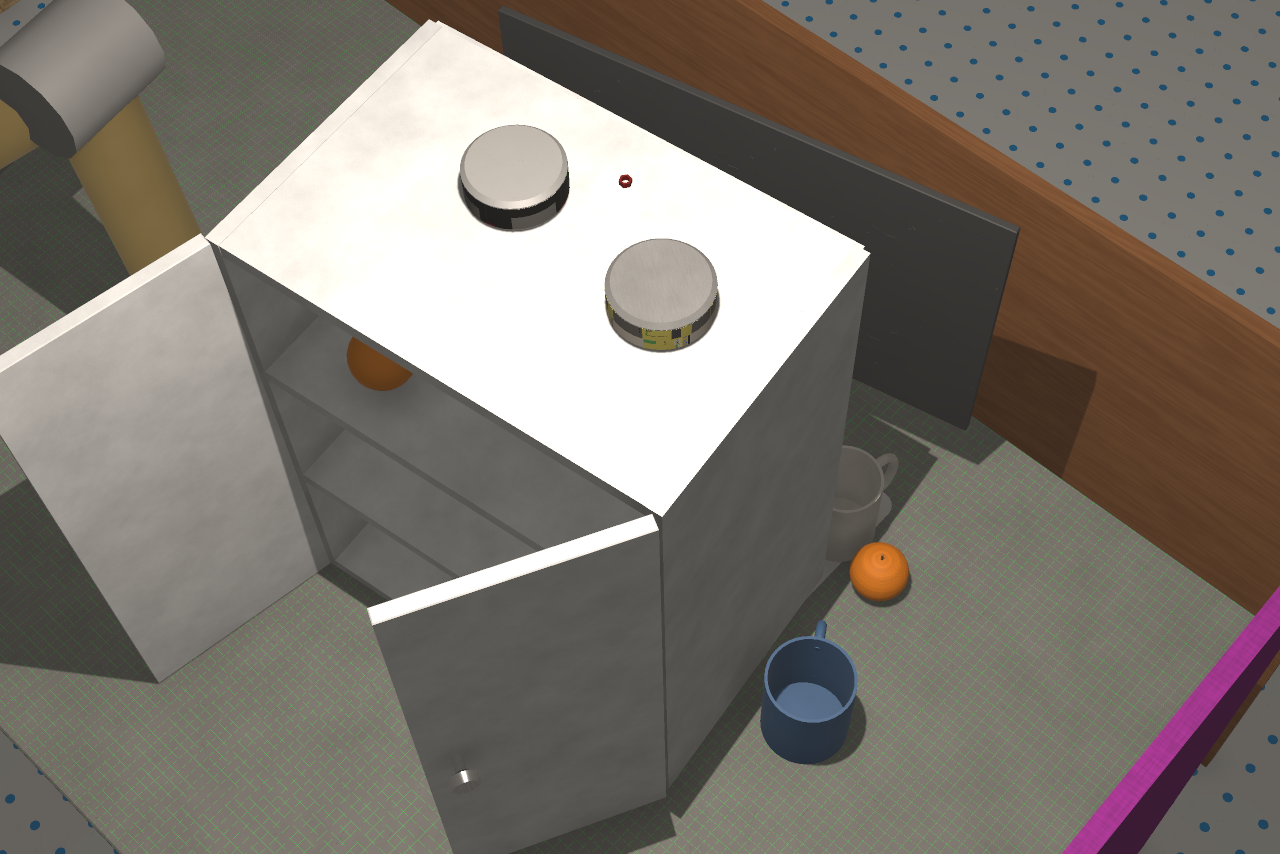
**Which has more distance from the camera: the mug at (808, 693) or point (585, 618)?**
the mug at (808, 693)

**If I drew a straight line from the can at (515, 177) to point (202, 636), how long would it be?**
2.2 ft

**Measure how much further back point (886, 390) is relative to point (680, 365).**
1.6 ft

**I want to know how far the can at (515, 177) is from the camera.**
4.5 ft

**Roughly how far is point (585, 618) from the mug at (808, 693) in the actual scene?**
1.7 ft

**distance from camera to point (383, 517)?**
5.5 ft

